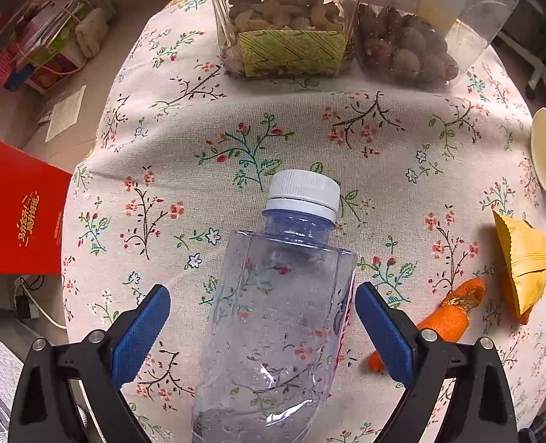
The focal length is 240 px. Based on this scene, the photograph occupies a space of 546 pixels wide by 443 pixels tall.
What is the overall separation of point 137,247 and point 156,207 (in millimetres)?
29

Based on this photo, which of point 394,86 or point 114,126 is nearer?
point 394,86

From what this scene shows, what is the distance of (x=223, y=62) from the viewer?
0.14 meters

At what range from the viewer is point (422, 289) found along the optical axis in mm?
119

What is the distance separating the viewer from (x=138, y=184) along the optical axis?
0.14 metres

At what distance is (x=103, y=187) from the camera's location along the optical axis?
0.14 meters

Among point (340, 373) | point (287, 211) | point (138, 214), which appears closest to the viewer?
point (287, 211)

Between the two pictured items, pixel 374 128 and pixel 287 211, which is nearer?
pixel 287 211

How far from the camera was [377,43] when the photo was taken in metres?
0.11

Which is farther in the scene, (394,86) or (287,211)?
(394,86)

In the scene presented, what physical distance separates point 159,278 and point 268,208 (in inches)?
3.38

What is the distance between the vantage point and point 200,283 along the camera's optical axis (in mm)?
128

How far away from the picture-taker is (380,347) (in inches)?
3.15

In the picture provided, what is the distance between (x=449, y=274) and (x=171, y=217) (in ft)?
0.59

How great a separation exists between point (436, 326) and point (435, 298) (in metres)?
0.02

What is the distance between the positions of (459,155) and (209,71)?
0.20m

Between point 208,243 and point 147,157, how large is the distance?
0.07m

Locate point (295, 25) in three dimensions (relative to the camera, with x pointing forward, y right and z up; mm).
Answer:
(107, 15, 119)

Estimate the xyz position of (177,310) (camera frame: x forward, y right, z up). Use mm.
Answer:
(126, -56, -53)

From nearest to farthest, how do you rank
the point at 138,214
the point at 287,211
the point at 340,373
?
the point at 287,211 → the point at 340,373 → the point at 138,214

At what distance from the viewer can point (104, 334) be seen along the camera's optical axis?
2.26 inches

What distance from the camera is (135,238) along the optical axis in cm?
13.5

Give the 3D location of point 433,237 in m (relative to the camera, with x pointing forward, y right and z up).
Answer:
(0.123, 0.100, -0.010)
